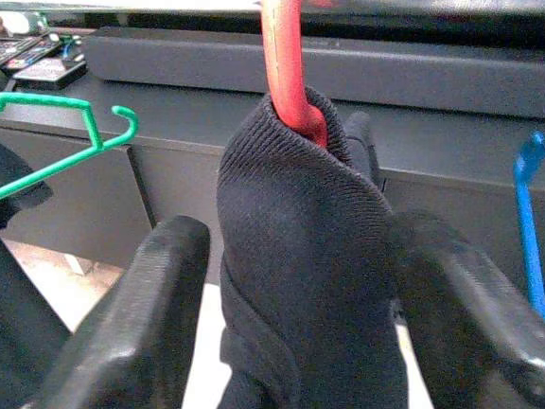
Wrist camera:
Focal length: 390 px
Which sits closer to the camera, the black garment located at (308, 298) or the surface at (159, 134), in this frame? The black garment located at (308, 298).
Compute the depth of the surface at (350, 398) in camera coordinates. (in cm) 12.4 centimetres.
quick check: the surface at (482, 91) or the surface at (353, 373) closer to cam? The surface at (353, 373).
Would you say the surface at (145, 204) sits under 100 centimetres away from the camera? Yes.
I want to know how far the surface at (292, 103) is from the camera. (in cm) 7.9 centimetres.
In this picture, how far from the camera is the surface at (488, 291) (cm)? 6.1 centimetres.
